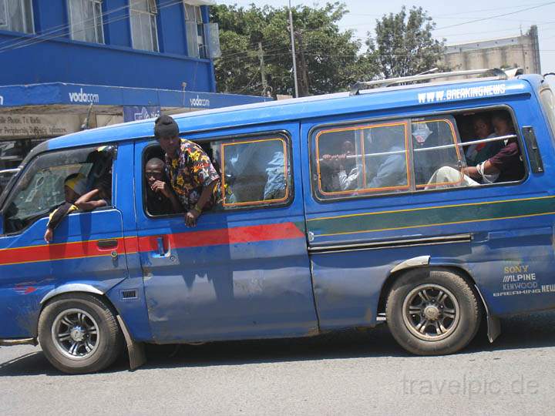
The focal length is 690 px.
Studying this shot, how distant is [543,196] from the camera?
18.5 feet

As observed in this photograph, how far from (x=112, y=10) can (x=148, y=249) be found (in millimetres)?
16430

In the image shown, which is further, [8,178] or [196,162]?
[8,178]

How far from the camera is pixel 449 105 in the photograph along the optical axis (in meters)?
5.81

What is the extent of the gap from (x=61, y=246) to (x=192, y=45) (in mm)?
19703

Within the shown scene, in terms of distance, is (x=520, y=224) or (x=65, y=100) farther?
(x=65, y=100)

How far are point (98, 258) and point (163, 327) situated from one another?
88cm

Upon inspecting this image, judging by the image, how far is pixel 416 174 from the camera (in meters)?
5.86

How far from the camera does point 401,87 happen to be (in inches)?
241

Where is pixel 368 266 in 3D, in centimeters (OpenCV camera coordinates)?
(78, 50, 593)

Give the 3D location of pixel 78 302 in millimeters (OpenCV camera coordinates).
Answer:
(-1862, 882, 6438)

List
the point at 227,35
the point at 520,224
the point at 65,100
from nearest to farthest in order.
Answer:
the point at 520,224
the point at 65,100
the point at 227,35

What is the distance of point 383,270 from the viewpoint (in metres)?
5.90

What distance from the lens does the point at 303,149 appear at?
19.7 feet

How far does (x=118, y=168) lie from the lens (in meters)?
6.37

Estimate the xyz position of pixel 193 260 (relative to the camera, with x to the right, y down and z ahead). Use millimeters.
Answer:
(-749, 466, 6168)

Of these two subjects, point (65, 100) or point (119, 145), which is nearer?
point (119, 145)

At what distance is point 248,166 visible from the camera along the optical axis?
20.1 ft

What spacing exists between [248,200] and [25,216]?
2213 millimetres

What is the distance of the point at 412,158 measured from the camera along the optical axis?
588 cm

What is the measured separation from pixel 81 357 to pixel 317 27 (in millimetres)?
36953

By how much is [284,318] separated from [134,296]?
1397 mm

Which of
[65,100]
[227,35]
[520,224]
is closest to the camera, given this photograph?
[520,224]
